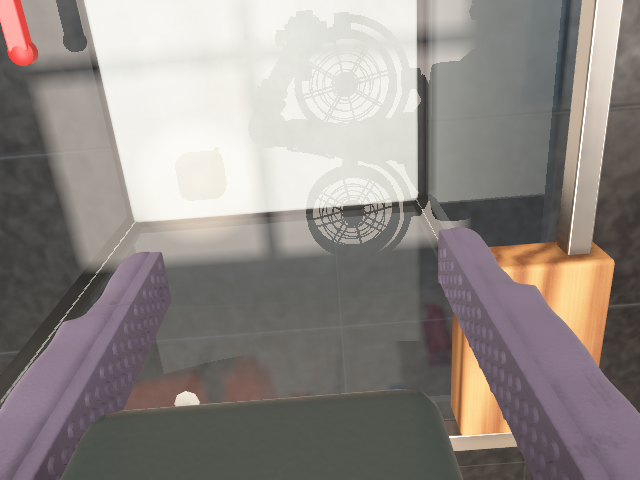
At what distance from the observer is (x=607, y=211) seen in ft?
5.143

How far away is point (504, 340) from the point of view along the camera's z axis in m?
0.111

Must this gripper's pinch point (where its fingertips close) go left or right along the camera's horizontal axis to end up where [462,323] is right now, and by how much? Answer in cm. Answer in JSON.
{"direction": "right", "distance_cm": 4.1}

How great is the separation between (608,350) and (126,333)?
75.21 inches

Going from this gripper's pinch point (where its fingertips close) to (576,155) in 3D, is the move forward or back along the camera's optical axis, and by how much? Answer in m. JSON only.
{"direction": "forward", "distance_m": 0.403}

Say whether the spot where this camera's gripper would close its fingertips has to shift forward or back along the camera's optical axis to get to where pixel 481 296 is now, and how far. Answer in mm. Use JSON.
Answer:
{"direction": "back", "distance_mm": 41}

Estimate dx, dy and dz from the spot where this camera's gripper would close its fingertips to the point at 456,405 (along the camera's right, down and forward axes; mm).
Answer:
(175, 199, 532)

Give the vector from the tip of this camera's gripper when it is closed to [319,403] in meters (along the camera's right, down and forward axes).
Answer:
(0.005, 0.006, -0.120)

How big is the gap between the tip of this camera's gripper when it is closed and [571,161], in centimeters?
50.2

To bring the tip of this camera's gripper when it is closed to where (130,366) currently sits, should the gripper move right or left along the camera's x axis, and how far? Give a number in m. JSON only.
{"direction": "left", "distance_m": 0.039}

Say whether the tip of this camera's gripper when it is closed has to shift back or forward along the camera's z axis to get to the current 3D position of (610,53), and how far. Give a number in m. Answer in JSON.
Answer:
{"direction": "forward", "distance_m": 0.360}

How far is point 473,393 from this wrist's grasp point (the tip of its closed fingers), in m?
0.555

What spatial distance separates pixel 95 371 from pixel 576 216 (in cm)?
58.0

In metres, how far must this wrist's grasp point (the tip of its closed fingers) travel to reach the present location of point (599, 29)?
0.484

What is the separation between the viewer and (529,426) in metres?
0.098

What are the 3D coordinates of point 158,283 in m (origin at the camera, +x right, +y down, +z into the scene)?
(-0.046, 0.012, 0.159)

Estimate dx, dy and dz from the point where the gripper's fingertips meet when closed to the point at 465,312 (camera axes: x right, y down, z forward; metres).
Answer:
(0.041, 0.010, -0.031)

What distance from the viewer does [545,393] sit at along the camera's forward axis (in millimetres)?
96

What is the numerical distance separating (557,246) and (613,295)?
47.95 inches

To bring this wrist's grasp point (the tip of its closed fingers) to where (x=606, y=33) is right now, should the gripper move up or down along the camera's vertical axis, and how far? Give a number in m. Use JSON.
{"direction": "up", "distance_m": 0.199}
